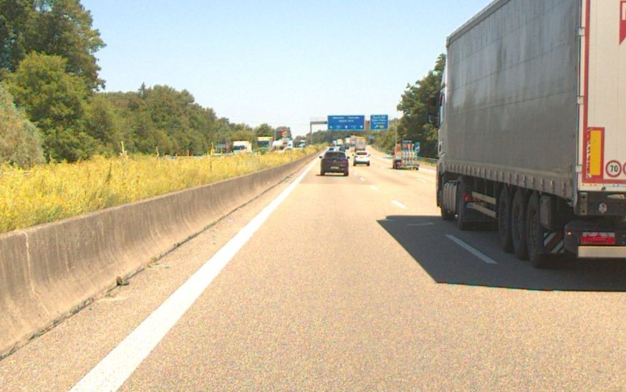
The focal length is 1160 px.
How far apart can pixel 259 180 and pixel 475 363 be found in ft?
125

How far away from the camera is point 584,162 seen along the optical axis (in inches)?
502

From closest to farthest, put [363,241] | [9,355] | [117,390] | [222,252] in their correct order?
1. [117,390]
2. [9,355]
3. [222,252]
4. [363,241]

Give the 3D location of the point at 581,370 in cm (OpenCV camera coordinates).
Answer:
(203, 125, 873)

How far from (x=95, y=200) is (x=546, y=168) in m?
5.91

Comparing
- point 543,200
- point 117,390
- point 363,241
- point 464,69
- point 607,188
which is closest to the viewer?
point 117,390

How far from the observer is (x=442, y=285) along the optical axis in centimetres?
1449

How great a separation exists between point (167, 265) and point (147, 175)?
7.58 metres

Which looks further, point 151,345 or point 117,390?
point 151,345

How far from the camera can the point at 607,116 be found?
39.4 feet

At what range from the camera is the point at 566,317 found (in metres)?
11.7

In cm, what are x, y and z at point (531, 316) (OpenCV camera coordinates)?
(222, 116, 1171)

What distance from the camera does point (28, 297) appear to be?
10060mm

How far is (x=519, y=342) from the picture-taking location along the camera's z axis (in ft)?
32.9

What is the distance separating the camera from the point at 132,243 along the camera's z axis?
15.8 metres

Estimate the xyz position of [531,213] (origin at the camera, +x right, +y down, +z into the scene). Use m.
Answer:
(3.17, 0.23, 16.77)

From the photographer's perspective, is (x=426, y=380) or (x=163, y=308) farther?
(x=163, y=308)

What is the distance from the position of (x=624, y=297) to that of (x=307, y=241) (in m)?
9.10

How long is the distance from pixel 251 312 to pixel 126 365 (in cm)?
316

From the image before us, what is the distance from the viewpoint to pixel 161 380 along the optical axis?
26.9 feet

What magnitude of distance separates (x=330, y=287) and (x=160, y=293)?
2157 mm

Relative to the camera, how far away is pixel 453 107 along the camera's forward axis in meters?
25.9

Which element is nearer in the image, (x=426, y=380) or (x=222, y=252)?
(x=426, y=380)
